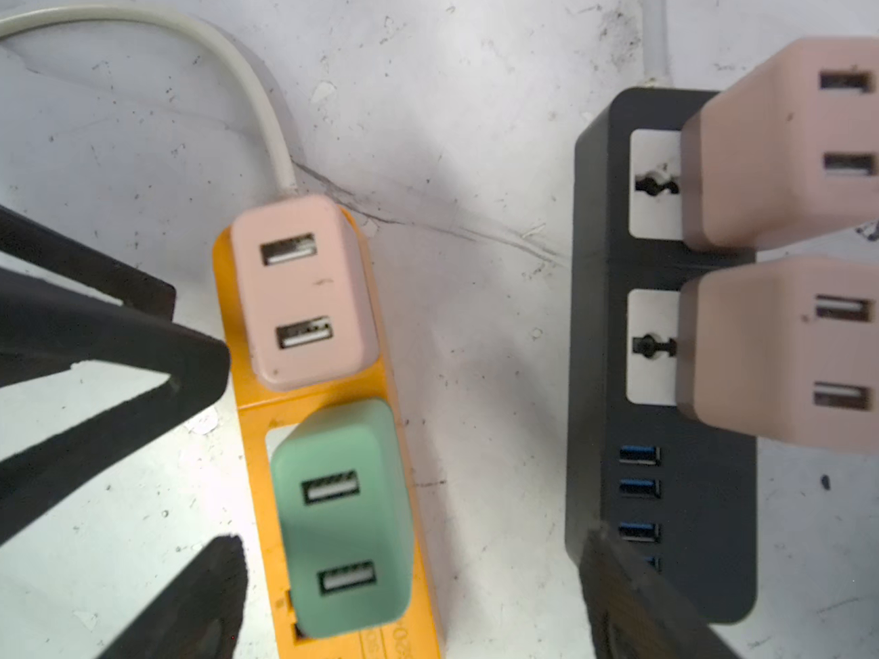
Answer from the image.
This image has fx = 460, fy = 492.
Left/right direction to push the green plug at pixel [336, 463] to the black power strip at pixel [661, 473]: right.
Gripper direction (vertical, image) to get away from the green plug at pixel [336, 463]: down.
